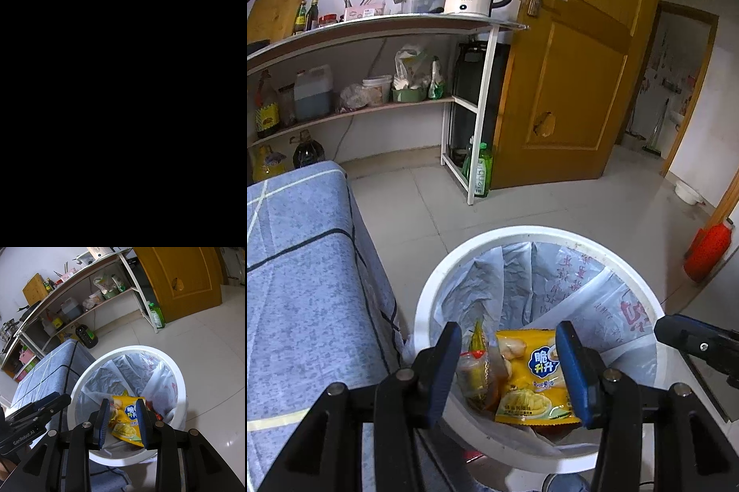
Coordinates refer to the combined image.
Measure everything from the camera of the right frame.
Which is farther out, the white trash bin at (431, 293) or the yellow door at (571, 89)?

yellow door

In this image, is the green bottle at (483, 169) over 54 centimetres away from the camera?

yep

Let me know the depth of the white shelf rack at (479, 109). Report lengths in cm.

74.3

How far apart, point to point, are the yellow door at (571, 89) and the white shelf rack at (479, 109) (cm)?

48.8

which one closer to camera, the spot at (638, 96) or the yellow snack packet at (531, 388)?

yellow snack packet at (531, 388)

Between the white trash bin at (431, 293) and the green bottle at (483, 169), how far is it (cm)?

84.5

